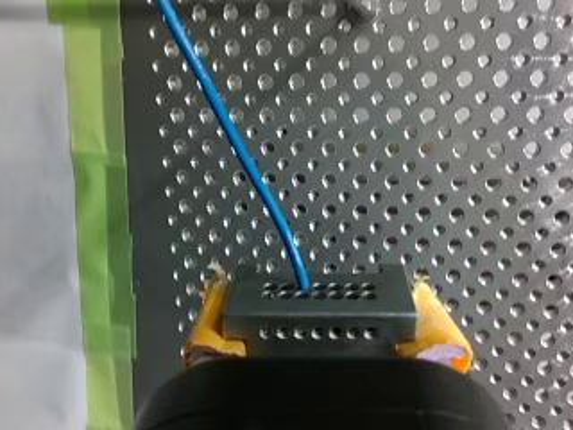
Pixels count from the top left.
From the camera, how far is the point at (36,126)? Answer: 15.3 inches
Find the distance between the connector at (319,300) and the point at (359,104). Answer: 9.2 inches
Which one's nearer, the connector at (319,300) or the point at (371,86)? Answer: The connector at (319,300)
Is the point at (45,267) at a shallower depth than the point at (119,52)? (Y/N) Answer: N
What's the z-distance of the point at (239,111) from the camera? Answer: 13.8 inches
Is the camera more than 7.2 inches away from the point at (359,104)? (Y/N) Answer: Y
